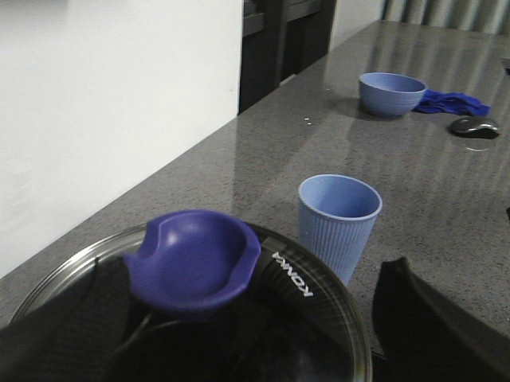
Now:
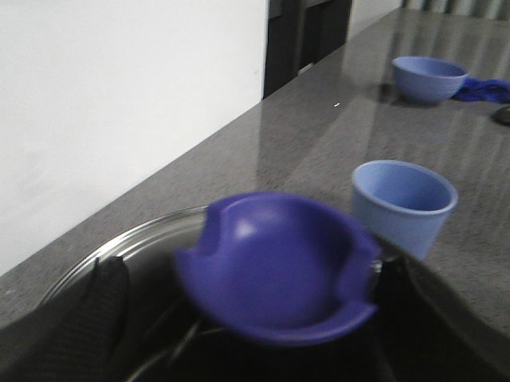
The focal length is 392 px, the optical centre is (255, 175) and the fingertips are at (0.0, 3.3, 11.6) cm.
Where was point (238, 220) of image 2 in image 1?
[169, 232]
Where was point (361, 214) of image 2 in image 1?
[305, 221]
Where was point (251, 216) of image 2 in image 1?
[179, 229]
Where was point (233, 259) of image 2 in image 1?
[163, 260]
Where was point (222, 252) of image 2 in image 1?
[156, 256]
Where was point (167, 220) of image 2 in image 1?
[128, 233]
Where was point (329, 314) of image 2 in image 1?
[218, 290]
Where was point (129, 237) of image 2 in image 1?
[94, 248]
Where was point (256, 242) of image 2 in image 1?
[181, 247]
